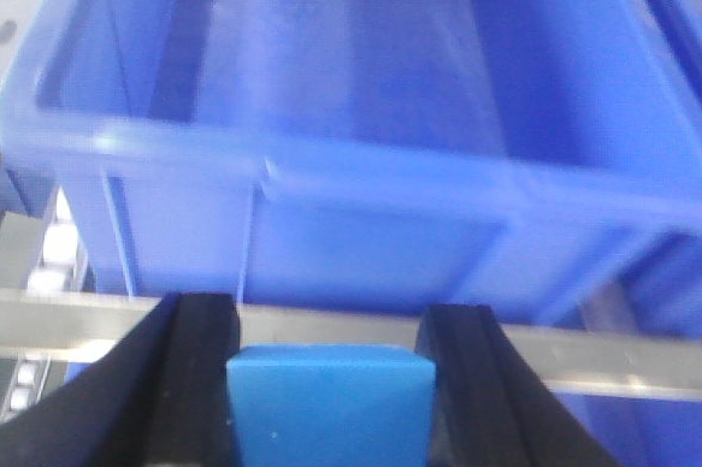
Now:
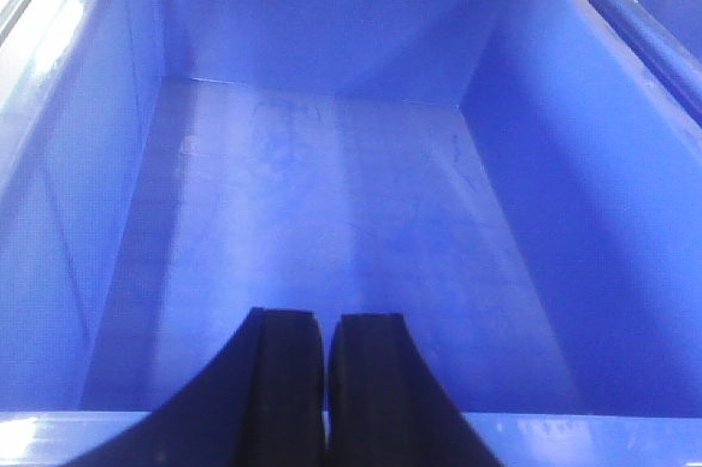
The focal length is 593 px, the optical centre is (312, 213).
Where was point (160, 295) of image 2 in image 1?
[189, 113]
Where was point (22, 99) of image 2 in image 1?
out of view
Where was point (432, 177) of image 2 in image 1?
[428, 35]
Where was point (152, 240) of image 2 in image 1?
[182, 71]
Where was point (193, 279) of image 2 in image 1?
[215, 104]
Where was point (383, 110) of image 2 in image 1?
out of view
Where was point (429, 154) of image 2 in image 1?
[427, 16]
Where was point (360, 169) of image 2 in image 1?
[364, 25]
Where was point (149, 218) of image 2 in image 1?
[180, 54]
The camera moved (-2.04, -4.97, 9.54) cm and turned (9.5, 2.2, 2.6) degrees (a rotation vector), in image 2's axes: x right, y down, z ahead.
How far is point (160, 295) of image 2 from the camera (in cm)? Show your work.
In image 1: (189, 113)
Lens distortion: small
With the camera's turn undone = (189, 113) rotated by (-9.5, -2.2, -2.6) degrees = (165, 218)
Parallax in y = 218 - 295 = -77 px
Pixels from centre = 218 - 213 = 5 px
Depth = (focal length * move down - pixels from centre * move ahead) / parallax = (593 * (-4.97) - 5 * 9.54) / (-77) = (-2947.21 - 47.7) / (-77) = -2994.91 / (-77) = 38.9 cm
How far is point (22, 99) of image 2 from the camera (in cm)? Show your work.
In image 1: out of view, so can't triangulate
Depth: about 25.1 cm
